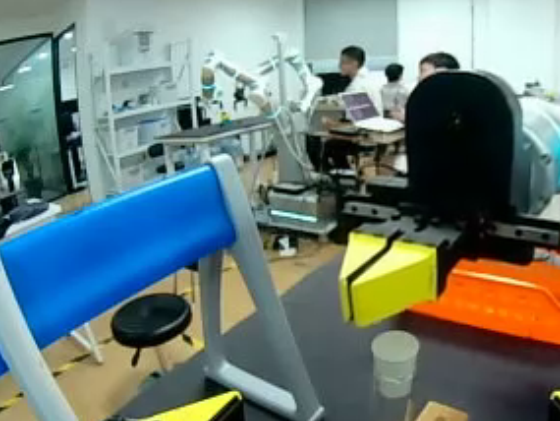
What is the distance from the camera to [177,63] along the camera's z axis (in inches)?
194.67

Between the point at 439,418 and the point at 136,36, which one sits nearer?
the point at 439,418

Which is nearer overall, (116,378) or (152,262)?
(152,262)

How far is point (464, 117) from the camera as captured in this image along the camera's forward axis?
21.3 centimetres

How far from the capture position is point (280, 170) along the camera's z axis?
3231mm

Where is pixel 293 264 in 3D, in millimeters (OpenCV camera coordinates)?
(82, 331, 2559)

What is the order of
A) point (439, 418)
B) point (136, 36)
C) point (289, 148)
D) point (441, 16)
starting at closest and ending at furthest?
1. point (439, 418)
2. point (289, 148)
3. point (136, 36)
4. point (441, 16)

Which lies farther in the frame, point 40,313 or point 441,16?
point 441,16

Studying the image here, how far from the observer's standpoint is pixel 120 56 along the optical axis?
4337 millimetres

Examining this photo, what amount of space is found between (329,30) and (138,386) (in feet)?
18.858

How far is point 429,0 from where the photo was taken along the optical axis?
192.59 inches

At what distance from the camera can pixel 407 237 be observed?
200 mm

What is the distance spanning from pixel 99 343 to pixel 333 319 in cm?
179.4

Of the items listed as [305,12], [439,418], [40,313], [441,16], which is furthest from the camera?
[305,12]

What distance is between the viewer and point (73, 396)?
1.582 metres

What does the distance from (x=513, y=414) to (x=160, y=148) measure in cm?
452.1

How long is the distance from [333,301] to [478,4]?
534.7cm

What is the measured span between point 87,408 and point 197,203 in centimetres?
162.0

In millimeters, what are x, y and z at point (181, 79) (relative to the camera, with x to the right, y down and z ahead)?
(-1308, -1634, 5038)

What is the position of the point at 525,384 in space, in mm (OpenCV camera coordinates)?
(272, 200, 385)

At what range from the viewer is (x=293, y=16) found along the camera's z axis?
625.5 cm

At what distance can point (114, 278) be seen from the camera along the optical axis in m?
0.278

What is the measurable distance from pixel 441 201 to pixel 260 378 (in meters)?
0.348
